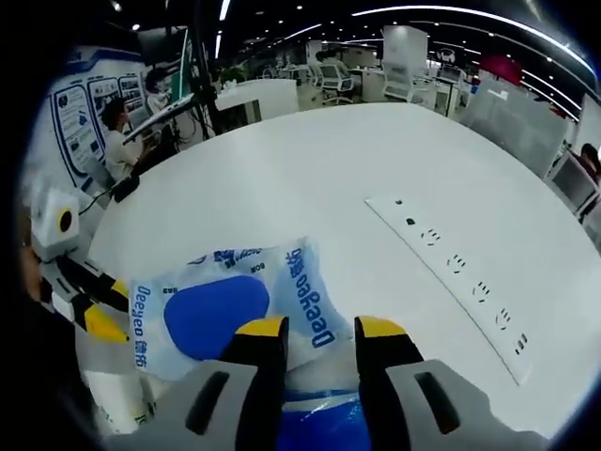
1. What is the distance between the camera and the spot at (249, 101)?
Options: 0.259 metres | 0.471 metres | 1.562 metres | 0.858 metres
1.562 metres
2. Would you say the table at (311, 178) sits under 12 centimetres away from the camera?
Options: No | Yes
No
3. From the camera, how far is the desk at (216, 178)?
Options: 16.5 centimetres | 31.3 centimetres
31.3 centimetres
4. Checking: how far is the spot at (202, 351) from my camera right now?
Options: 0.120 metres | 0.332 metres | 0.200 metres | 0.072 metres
0.120 metres
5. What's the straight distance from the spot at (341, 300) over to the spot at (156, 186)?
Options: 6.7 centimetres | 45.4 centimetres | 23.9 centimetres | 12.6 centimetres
45.4 centimetres
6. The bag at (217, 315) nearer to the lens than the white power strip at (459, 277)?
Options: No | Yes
Yes
